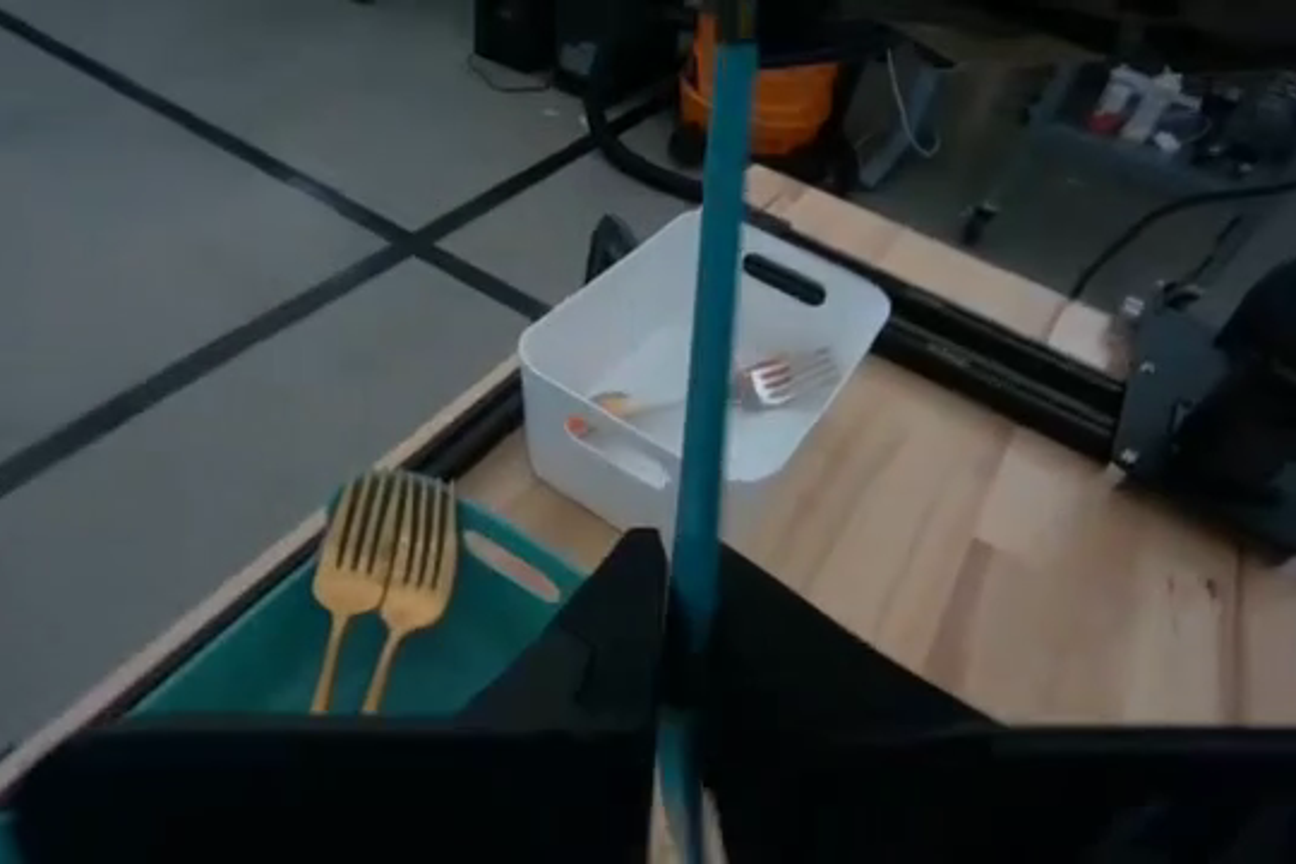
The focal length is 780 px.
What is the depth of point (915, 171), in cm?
258.9
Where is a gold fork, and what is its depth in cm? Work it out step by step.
Pixel: (423, 574)
Endpoints: (386, 593), (448, 603)
Span in pixels = √((448 - 386)² + (603 - 593)²) = 63 px
True span ≈ 2.4 cm
Distance from the camera = focal length × true span / span in pixels = 780 × 2.4 / 63 = 29.7 cm
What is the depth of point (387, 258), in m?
1.91
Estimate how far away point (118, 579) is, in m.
1.23
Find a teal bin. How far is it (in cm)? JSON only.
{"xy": [253, 673], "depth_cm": 30.1}
